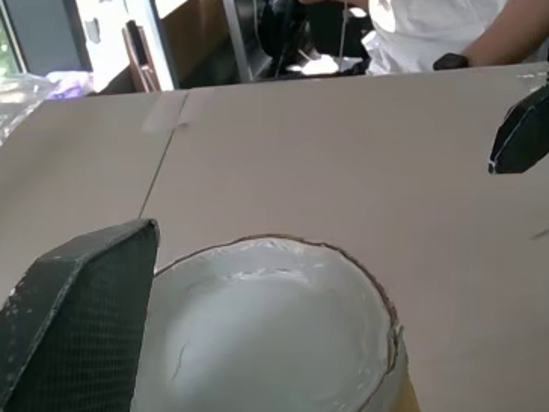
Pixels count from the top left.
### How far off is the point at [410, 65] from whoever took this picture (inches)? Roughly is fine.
41 inches.

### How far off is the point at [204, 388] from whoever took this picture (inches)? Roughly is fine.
4 inches.

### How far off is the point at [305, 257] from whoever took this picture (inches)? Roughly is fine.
5 inches.

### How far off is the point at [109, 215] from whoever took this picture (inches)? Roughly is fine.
18 inches.

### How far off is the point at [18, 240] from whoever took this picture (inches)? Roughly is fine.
17 inches.

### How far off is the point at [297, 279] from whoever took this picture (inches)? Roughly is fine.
4 inches.

